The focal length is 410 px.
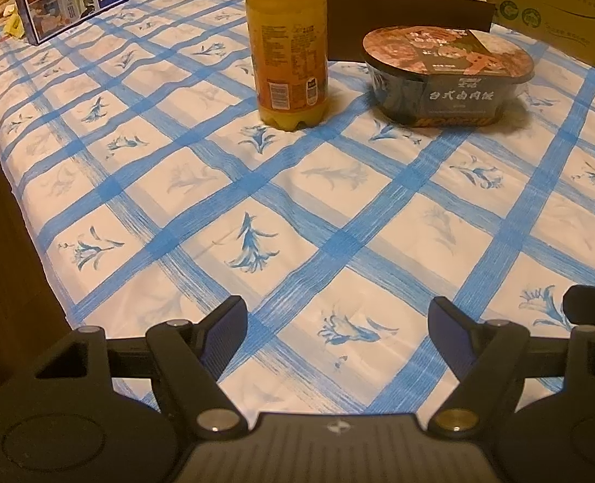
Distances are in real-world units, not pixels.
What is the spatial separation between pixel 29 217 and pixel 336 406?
1.251 ft

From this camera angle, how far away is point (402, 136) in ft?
1.409

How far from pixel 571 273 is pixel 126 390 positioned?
377 millimetres

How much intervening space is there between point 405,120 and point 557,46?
44.1 centimetres

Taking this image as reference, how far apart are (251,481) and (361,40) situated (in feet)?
1.862

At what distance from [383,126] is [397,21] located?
17.3cm

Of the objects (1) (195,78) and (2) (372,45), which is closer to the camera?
(2) (372,45)

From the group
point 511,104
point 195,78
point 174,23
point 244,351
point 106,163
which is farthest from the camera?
point 174,23

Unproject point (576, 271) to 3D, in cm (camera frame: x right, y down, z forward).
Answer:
(25.2, 3.3, 30.7)

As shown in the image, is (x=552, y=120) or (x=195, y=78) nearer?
(x=552, y=120)

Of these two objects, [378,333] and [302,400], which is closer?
[302,400]

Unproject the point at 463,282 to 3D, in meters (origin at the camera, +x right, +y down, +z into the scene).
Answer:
(0.135, 0.035, 0.315)

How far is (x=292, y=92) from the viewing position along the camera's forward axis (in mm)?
418

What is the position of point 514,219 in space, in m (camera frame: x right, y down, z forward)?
(0.207, -0.018, 0.352)

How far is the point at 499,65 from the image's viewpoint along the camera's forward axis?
378 millimetres

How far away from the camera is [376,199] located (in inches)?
14.88

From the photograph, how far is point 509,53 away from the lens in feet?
1.311

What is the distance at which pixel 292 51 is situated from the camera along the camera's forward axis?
379mm

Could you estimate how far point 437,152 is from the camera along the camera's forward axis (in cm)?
41.4

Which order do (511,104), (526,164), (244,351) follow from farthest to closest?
(511,104) → (526,164) → (244,351)

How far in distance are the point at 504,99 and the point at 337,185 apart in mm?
228

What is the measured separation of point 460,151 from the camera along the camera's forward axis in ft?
1.358

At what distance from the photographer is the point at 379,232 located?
1.159 feet
